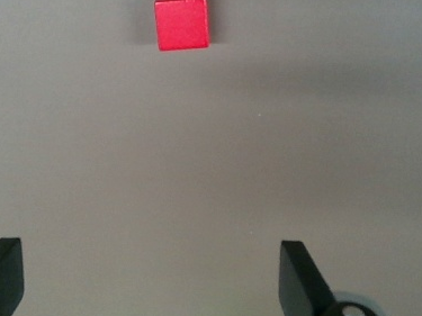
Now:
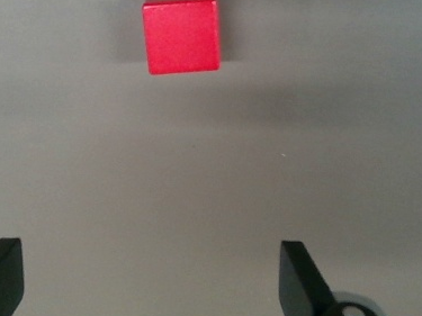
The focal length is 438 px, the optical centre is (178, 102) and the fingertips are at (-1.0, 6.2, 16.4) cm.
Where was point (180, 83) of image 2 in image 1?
[180, 57]
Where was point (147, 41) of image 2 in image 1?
[158, 27]
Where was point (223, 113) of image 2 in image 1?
[212, 81]
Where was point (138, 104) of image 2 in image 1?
[150, 73]
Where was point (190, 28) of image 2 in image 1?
[188, 18]
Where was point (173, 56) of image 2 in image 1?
[176, 38]
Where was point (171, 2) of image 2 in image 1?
[175, 0]
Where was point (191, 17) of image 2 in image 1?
[189, 10]
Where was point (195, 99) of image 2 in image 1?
[191, 70]
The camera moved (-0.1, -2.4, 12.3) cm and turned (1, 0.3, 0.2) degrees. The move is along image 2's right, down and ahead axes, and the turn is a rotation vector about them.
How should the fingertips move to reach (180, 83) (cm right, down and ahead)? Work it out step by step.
In image 1: (180, 57)
Lens distortion: small, but the shift is too small to rely on once the turn is undone
Estimated depth ~ 35.7 cm
Right of the camera = (x - centre x) * depth / focal length = (180 - 178) * 35.7 / 438 = 0.2 cm
Down from the camera = (y - centre y) * depth / focal length = (83 - 102) * 35.7 / 438 = -1.5 cm
From the fingertips = (right, down, depth) - fingertips = (0.2, -1.5, 35.7) - (-1.0, 6.2, 16.4) = (1.2, -7.7, 19.3) cm
Would the fingertips close on that exact spot? no
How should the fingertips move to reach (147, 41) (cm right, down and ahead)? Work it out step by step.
In image 1: (158, 27)
Lens distortion: small
With the camera's turn undone = (158, 27) rotated by (-1, -0.3, -0.2) degrees = (156, 35)
Disparity in x = 156 - 147 = 9 px, too small to triangulate
Estimated depth ~ 29.3 cm
Right of the camera = (x - centre x) * depth / focal length = (147 - 178) * 29.3 / 438 = -2.1 cm
Down from the camera = (y - centre y) * depth / focal length = (41 - 102) * 29.3 / 438 = -4.1 cm
From the fingertips = (right, down, depth) - fingertips = (-2.1, -4.1, 29.3) - (-1.0, 6.2, 16.4) = (-1.1, -10.3, 12.9) cm
Would the fingertips close on that exact spot? no
